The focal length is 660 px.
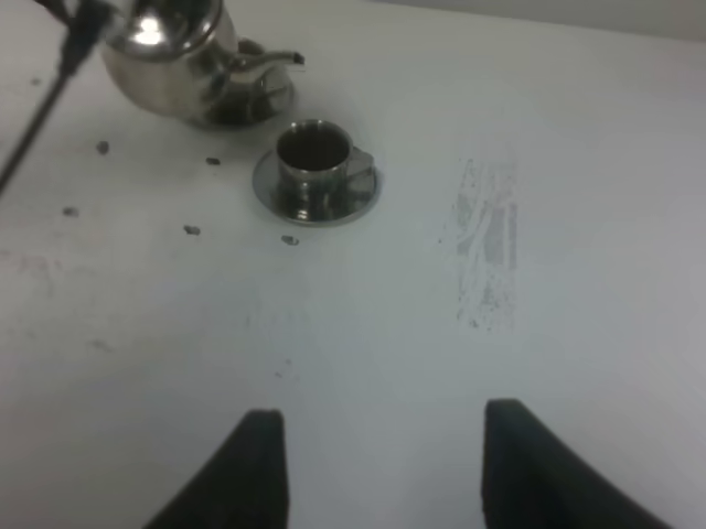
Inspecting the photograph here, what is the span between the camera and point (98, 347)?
0.413 metres

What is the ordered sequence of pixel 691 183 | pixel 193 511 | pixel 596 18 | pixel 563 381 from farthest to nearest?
pixel 596 18
pixel 691 183
pixel 563 381
pixel 193 511

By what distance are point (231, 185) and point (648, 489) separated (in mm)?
346

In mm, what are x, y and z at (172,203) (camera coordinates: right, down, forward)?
(-132, -49, 496)

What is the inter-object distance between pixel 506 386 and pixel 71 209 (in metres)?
0.329

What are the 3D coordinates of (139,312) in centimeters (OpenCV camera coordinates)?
(-13.6, 2.8, 43.1)

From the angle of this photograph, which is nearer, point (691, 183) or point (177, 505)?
point (177, 505)

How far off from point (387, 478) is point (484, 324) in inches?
4.96

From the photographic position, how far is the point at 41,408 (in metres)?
0.385

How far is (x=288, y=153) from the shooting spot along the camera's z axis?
487 mm

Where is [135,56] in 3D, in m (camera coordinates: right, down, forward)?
(-0.124, -0.122, 0.385)

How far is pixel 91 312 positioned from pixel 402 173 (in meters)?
0.253

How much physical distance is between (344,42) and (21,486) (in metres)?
0.473

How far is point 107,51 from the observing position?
390 mm

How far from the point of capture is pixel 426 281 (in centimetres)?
45.9

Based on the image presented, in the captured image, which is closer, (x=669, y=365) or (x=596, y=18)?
(x=669, y=365)

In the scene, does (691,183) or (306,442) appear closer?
(306,442)

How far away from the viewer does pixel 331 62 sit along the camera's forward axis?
0.623 meters

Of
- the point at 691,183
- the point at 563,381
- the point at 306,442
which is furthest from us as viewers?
the point at 691,183

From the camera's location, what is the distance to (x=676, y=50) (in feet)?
2.175

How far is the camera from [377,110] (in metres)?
0.579

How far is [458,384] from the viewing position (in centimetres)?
40.9

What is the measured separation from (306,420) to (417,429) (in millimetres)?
65
